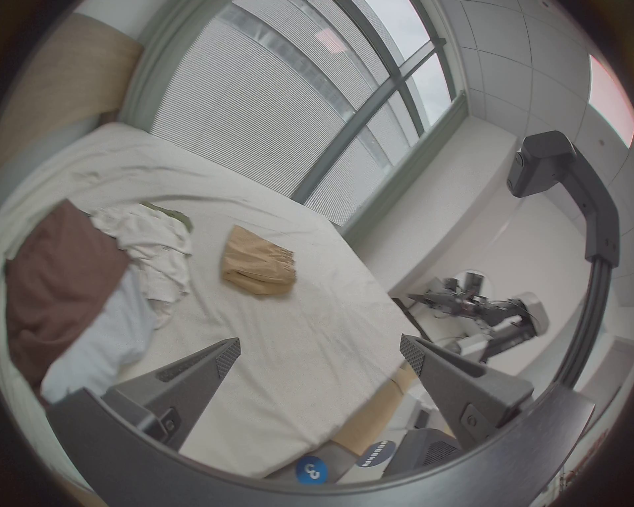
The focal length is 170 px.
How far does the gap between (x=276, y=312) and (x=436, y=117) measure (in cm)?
277.2

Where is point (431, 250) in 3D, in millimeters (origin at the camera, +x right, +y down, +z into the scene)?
(1353, -39, 1792)

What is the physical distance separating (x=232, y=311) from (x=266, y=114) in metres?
1.34

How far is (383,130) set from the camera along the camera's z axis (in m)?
1.42

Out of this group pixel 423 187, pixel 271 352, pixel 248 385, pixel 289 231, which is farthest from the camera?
pixel 423 187

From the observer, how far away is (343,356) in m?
0.49

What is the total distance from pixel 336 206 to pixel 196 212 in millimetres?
1538

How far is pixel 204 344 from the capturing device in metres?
0.27

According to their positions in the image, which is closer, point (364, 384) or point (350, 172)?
point (364, 384)

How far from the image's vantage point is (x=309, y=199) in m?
1.65

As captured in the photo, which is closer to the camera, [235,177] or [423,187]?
[235,177]

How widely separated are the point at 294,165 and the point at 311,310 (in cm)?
133.6

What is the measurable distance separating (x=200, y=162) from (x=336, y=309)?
3.621 feet

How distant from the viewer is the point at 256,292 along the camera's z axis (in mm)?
457

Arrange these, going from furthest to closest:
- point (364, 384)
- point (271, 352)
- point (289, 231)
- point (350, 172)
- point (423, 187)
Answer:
point (423, 187)
point (350, 172)
point (289, 231)
point (364, 384)
point (271, 352)

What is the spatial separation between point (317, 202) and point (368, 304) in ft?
3.92

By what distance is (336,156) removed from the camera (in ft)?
4.66

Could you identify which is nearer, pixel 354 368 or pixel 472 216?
pixel 354 368

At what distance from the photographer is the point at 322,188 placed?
1.64 m

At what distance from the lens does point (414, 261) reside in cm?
188.1

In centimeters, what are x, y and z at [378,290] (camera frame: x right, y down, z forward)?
(42.9, 25.8, 115.0)

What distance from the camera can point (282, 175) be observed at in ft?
4.75

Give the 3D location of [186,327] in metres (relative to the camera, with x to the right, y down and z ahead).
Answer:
(-0.260, 0.146, 0.272)
